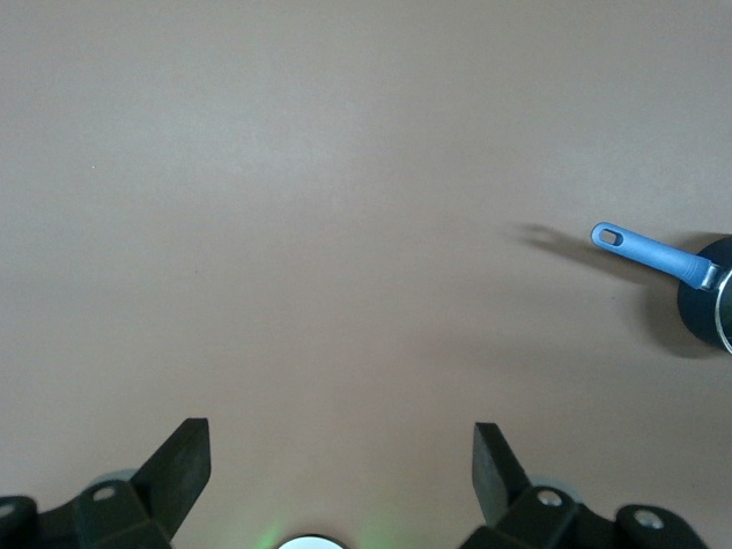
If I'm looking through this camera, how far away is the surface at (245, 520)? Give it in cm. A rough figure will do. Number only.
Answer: 71
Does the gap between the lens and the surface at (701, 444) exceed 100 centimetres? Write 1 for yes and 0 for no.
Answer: 0
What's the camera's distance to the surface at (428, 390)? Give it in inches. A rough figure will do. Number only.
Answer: 26
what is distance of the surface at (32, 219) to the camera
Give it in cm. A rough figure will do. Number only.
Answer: 66
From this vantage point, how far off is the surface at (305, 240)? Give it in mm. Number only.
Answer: 637
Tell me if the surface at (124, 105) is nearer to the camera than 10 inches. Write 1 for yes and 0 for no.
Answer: 0
